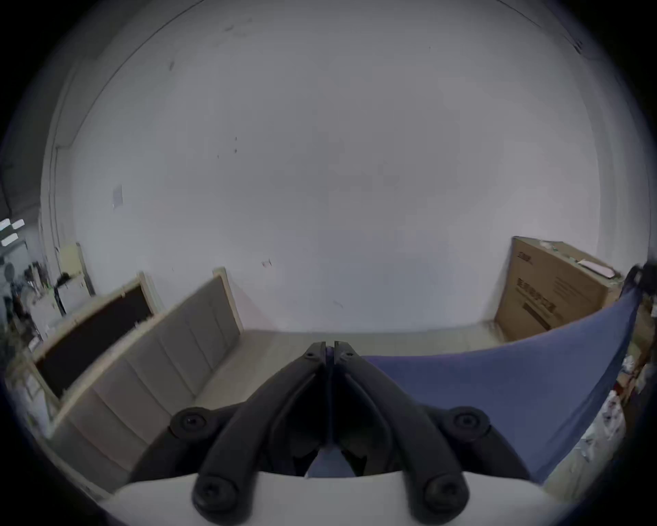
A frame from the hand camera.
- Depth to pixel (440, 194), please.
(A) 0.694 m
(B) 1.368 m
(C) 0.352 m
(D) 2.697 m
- A
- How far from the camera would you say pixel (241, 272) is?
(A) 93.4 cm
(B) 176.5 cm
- A
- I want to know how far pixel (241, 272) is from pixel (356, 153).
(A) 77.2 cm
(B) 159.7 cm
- A
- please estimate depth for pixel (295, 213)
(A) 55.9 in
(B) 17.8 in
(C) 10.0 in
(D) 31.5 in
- D
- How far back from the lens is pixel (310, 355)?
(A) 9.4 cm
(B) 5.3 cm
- A
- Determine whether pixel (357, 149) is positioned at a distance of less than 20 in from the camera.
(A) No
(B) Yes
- A
